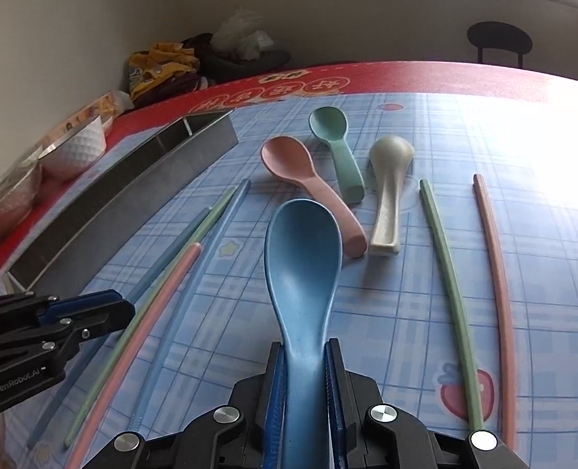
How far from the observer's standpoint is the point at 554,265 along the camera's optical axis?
0.136 m

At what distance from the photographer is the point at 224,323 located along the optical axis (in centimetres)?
16.7

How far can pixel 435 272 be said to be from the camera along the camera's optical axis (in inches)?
6.16

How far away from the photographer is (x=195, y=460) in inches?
2.19

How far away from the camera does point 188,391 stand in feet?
0.459

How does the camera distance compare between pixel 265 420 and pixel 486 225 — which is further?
pixel 486 225

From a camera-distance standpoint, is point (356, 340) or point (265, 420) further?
point (356, 340)

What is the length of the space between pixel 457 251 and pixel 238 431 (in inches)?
5.83

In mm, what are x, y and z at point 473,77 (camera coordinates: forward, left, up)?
(392, -271, 250)

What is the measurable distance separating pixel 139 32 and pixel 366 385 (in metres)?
1.383

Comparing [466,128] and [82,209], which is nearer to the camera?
[466,128]

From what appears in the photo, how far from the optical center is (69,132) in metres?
0.547

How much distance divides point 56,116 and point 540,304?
112.4 cm

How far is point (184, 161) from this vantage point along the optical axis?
0.960ft

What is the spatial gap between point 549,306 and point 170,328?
20.4 centimetres

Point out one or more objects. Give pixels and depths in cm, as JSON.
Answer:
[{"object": "blue spoon", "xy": [304, 263], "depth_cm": 14.3}]

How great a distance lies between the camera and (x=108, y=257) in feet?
0.807

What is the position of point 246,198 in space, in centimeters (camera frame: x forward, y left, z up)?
(25.6, 3.4, 2.9)
